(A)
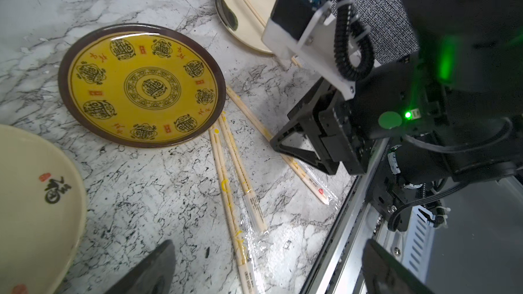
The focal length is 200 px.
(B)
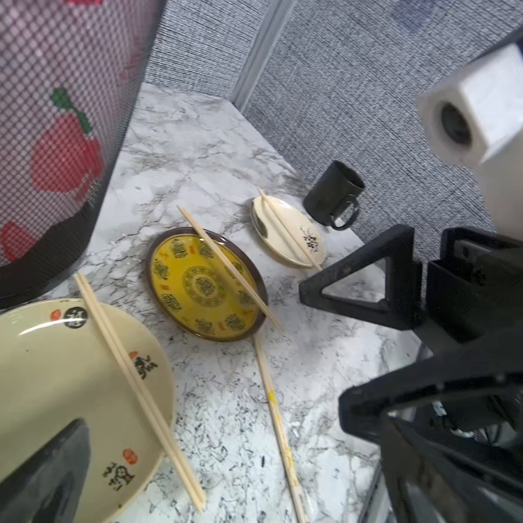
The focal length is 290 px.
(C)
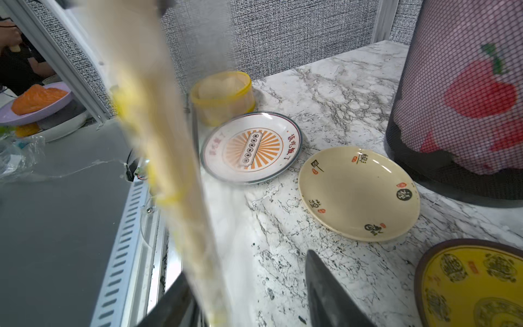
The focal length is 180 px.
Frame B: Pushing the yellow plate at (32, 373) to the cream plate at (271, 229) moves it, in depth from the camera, farther
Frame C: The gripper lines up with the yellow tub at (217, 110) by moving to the left.
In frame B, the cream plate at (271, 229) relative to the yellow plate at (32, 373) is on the right.
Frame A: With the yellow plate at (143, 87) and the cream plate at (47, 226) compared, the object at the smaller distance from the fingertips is the cream plate.
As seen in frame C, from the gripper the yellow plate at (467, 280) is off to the right.
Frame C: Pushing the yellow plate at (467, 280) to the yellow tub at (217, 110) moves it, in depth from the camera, farther
